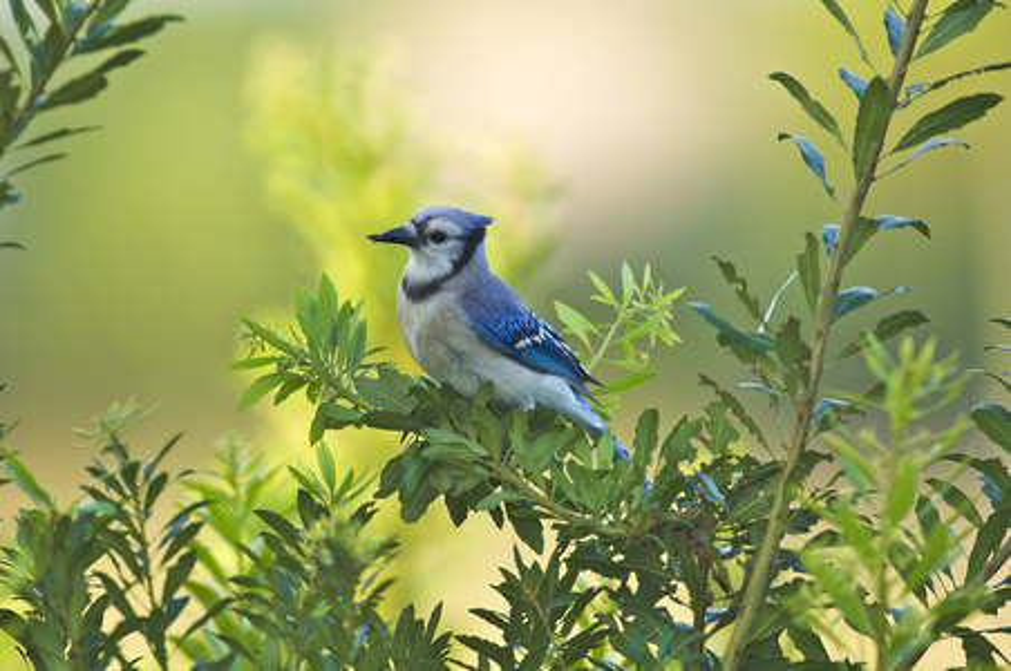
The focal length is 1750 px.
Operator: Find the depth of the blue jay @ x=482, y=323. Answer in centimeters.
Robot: 111.0 cm
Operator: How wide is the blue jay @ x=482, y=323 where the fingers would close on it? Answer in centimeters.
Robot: 7.4 cm
